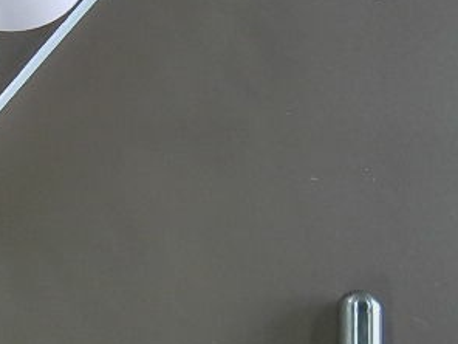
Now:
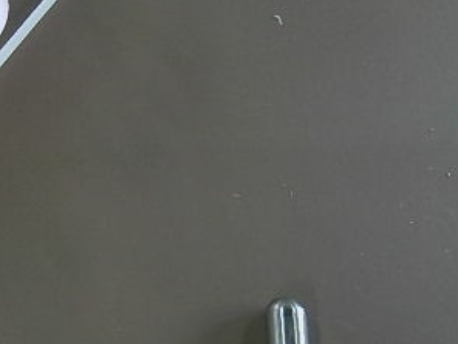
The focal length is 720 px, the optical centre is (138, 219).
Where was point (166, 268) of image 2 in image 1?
[235, 251]
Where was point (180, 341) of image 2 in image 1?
[245, 328]
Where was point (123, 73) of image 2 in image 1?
[201, 41]
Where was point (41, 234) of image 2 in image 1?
[106, 208]
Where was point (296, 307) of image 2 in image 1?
[371, 302]
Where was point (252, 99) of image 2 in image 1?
[338, 76]
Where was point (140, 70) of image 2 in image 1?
[219, 38]
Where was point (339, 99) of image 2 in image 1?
[432, 81]
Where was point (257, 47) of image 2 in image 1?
[347, 19]
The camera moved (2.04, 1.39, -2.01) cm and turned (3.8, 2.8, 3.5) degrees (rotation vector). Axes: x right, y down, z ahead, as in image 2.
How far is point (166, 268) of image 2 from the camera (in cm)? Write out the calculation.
Match in image 1: (235, 251)
Lens distortion: small
With the camera's turn undone = (235, 251) rotated by (-3.8, -2.8, -3.5) degrees = (203, 294)
Parallax in x = 203 - 166 = 37 px
Pixels from centre = 203 - 138 = 65 px
Depth = (focal length * move right - pixels from centre * move ahead) / parallax = (720 * 2.04 - 65 * (-2.01)) / 37 = (1468.8 - (-130.65)) / 37 = 1599.45 / 37 = 43.2 cm
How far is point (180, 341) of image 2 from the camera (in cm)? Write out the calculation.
Match in image 1: (245, 328)
Lens distortion: small
With the camera's turn undone = (245, 328) rotated by (-3.8, -2.8, -3.5) degrees = (218, 371)
Parallax in x = 218 - 180 = 38 px
Pixels from centre = 218 - 138 = 80 px
Depth = (focal length * move right - pixels from centre * move ahead) / parallax = (720 * 2.04 - 80 * (-2.01)) / 38 = (1468.8 - (-160.8)) / 38 = 1629.6 / 38 = 42.9 cm
